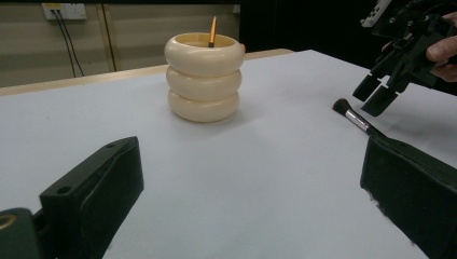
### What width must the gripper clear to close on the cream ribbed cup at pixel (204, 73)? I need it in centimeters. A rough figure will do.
Close to 10 cm.

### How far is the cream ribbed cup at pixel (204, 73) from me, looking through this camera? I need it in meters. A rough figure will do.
I'd say 0.27 m.

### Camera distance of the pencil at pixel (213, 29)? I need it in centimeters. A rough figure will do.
33 cm from the camera.

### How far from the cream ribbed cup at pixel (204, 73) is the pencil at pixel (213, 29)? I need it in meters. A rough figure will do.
Straight line: 0.09 m.

